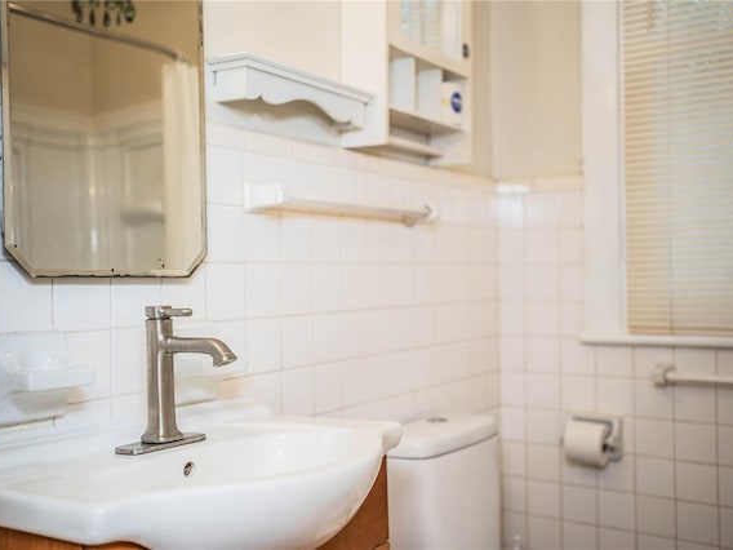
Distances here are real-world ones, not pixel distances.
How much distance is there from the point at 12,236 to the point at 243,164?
0.57 m

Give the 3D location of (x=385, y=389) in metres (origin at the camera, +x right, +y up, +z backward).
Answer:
(0.05, -0.30, -2.18)

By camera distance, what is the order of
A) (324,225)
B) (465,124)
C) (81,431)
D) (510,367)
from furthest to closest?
(510,367)
(465,124)
(324,225)
(81,431)

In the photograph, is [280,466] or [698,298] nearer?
[280,466]

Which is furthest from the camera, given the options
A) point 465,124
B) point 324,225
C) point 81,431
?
point 465,124

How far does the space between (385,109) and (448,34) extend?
0.47 m

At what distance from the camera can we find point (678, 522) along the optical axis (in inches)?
96.8

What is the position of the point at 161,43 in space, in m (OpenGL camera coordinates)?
(-0.39, 0.44, -1.55)

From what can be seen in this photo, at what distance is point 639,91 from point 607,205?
0.36 metres

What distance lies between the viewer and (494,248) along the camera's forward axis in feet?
9.13

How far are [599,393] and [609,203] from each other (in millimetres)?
600

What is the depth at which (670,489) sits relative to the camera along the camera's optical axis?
97.5 inches

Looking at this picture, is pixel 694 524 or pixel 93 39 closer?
pixel 93 39

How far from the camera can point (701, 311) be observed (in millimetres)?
2413

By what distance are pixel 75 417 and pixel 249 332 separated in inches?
17.8

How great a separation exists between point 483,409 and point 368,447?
149 cm

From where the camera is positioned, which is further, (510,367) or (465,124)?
(510,367)

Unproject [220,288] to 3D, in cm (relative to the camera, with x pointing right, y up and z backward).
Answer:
(-30, -3, -165)

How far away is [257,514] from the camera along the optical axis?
3.25 feet

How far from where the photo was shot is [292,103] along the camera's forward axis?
74.1 inches

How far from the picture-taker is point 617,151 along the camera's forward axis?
2554 mm

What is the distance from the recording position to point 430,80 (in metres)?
2.26

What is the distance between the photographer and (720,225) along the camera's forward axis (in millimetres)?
2383
